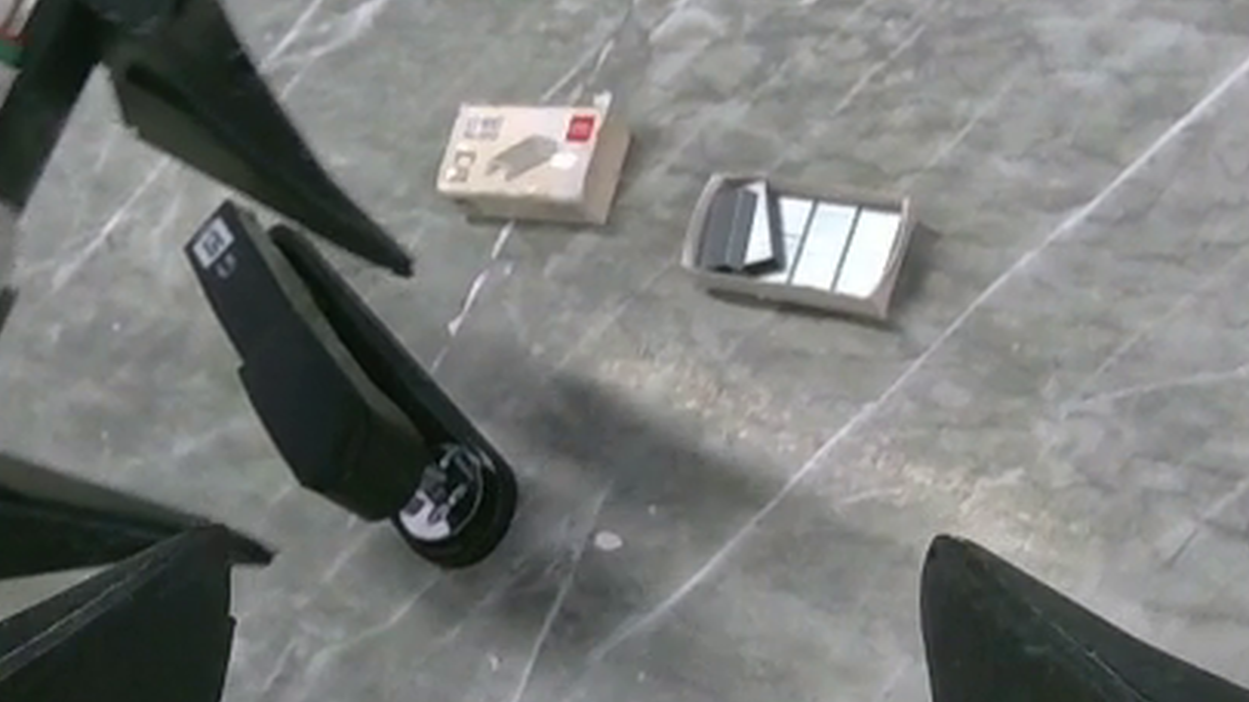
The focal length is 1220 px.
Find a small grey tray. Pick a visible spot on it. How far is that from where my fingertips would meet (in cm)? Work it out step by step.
Where the fingertips would meet: pixel (573, 560), depth ~ 14.9 cm
Small grey tray: pixel (835, 260), depth ~ 31.9 cm
Ahead = object depth - fingertip depth = 31.9 - 14.9 = 17.0 cm
Right of the fingertips ~ 6.3 cm
Down from the fingertips ~ -5.8 cm
Total distance = sqrt(ahead**2 + right**2 + down**2) = sqrt(17.0**2 + 6.3**2 + (-5.8)**2) = 19.0 cm
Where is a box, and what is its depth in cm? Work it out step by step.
Pixel: (521, 161)
Edge pixels: (529, 216), (537, 105)
Apparent size = sqrt((537 - 529)**2 + (216 - 105)**2) = 111 px
Real size ~ 3.5 cm
Distance = focal length * real size / apparent size = 1220 * 3.5 / 111 = 38.5 cm
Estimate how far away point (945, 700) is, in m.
0.139
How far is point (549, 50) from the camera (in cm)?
39.9
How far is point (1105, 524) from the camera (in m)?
0.273
